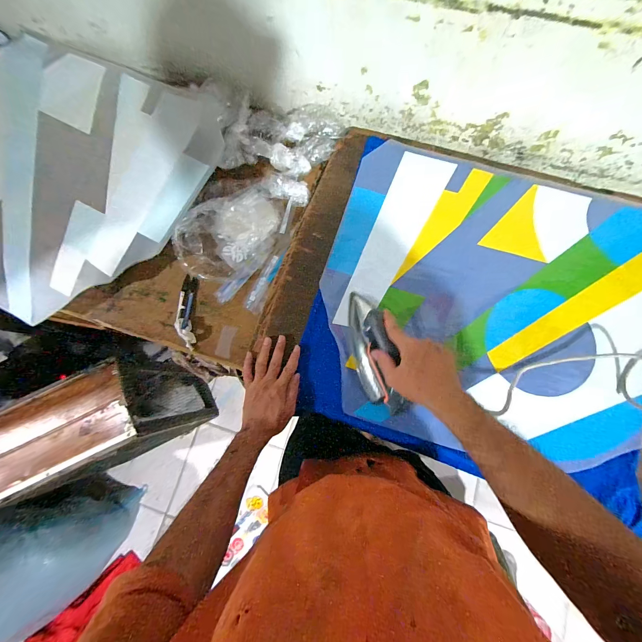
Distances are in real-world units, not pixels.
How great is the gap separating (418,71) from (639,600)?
0.74 meters

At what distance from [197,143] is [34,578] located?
142.3cm

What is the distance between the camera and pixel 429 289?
1.893 feet

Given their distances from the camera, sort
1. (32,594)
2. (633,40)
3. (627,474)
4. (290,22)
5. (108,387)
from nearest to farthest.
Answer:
(633,40) → (627,474) → (290,22) → (108,387) → (32,594)

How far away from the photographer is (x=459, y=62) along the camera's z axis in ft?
1.66

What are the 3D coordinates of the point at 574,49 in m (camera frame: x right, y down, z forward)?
(0.380, -0.407, 0.443)

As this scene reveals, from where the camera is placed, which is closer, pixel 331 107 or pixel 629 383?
pixel 629 383

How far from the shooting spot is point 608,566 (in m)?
0.24

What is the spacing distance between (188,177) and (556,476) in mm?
755

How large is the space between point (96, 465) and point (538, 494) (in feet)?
4.68

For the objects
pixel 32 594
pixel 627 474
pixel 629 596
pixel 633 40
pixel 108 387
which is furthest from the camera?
pixel 32 594

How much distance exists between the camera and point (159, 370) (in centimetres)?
110.4

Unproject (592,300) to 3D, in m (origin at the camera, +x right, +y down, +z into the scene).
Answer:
(0.515, -0.040, 0.560)

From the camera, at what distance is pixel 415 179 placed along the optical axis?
2.069 ft

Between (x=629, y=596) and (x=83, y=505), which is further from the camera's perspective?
(x=83, y=505)

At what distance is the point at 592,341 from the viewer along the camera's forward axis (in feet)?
1.77

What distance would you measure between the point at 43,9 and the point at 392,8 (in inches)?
31.53

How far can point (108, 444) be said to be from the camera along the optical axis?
77.7 centimetres

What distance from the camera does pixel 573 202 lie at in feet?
1.96

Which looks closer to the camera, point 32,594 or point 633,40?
point 633,40

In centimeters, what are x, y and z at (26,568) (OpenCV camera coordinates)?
(-93.6, 78.6, 93.6)

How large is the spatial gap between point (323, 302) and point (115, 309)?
44.0 centimetres

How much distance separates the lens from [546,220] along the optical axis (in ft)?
1.96
